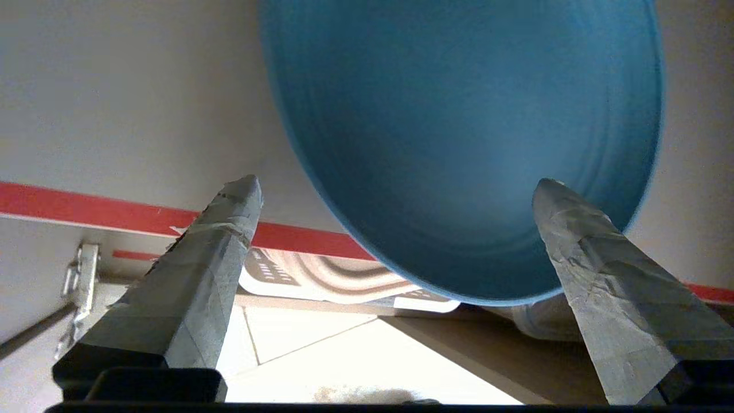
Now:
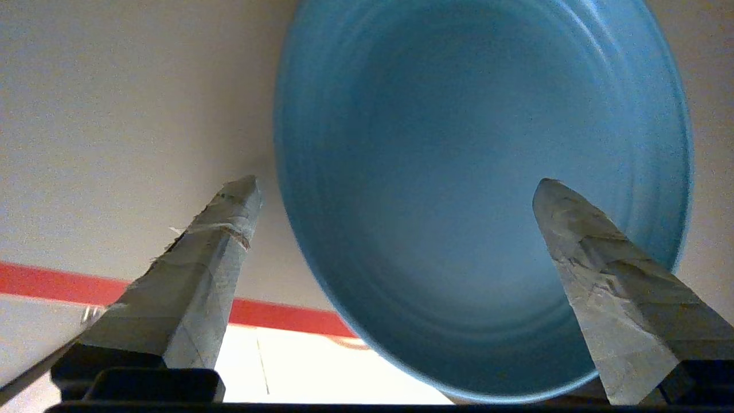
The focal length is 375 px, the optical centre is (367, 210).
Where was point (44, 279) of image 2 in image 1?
[46, 199]
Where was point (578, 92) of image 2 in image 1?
[556, 24]
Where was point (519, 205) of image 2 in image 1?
[505, 132]
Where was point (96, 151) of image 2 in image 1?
[88, 68]
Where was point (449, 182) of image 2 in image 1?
[439, 109]
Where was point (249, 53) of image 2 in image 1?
out of view
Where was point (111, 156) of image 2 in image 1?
[105, 75]
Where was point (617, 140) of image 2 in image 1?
[593, 71]
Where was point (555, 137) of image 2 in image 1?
[536, 68]
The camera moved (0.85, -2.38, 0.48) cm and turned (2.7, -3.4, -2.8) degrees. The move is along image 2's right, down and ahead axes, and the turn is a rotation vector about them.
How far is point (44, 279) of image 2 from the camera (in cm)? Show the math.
Same point in image 1: (46, 199)
Lens distortion: small
Without the rotation = (46, 199) rotated by (-2.7, 3.4, 2.8) degrees = (84, 202)
Disparity in y = 202 - 279 = -77 px
Pixels from centre = 202 - 210 = -8 px
Depth = (focal length × move down - pixels from centre × move ahead) / disparity = (375 × (-2.38) - (-8) × 0.48) / (-77) = (-892.5 - (-3.84)) / (-77) = -888.66 / (-77) = 11.5 cm
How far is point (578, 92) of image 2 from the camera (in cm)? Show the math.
Same point in image 1: (556, 24)
Lens distortion: small
Without the rotation = (556, 24) rotated by (-2.7, 3.4, 2.8) degrees = (589, 50)
Disparity in y = 50 - 92 = -42 px
Pixels from centre = 50 - 210 = -160 px
Depth = (focal length × move down - pixels from centre × move ahead) / disparity = (375 × (-2.38) - (-160) × 0.48) / (-42) = (-892.5 - (-76.8)) / (-42) = -815.7 / (-42) = 19.4 cm
